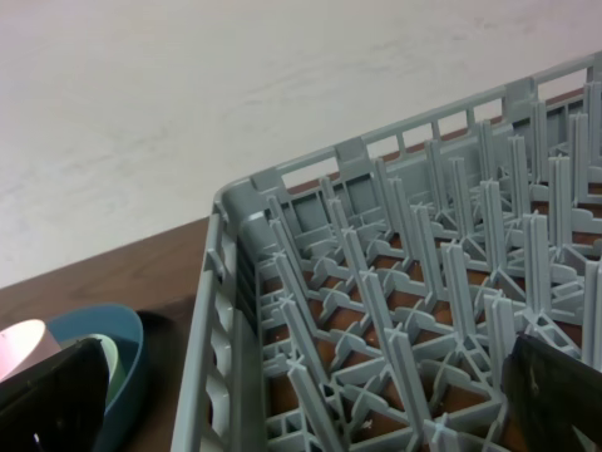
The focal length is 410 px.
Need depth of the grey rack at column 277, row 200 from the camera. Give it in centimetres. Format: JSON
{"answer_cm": 43.8}
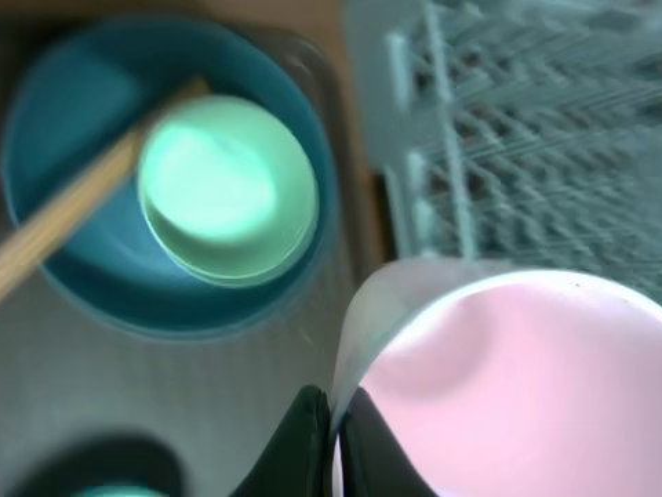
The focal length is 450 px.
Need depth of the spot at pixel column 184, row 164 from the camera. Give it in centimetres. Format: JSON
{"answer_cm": 30.7}
